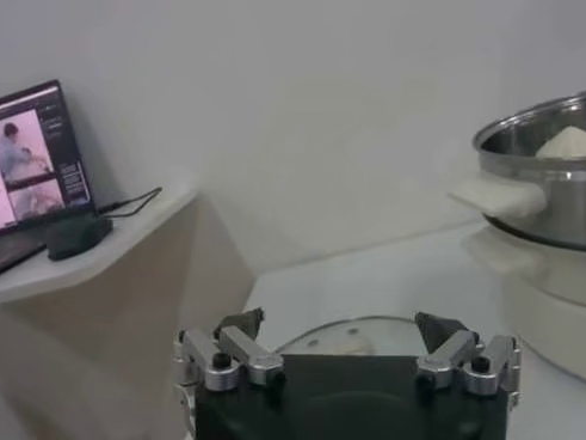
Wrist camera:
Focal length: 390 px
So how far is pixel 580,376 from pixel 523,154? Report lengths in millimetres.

The distance is about 241 millimetres.

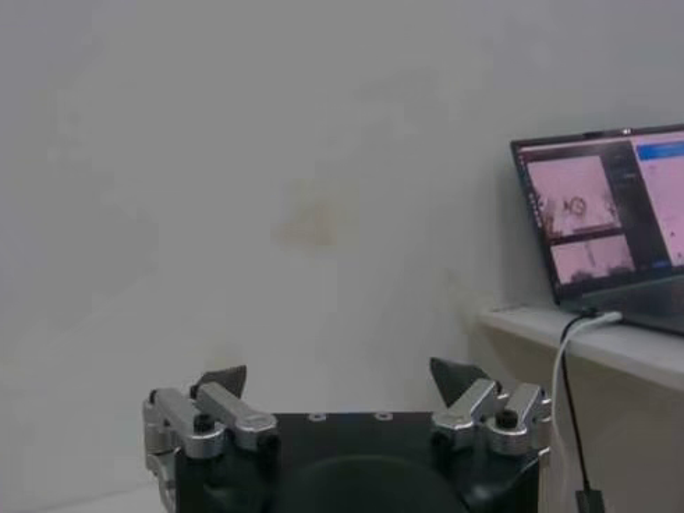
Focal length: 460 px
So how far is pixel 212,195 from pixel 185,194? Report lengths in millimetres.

The distance is about 36 millimetres.

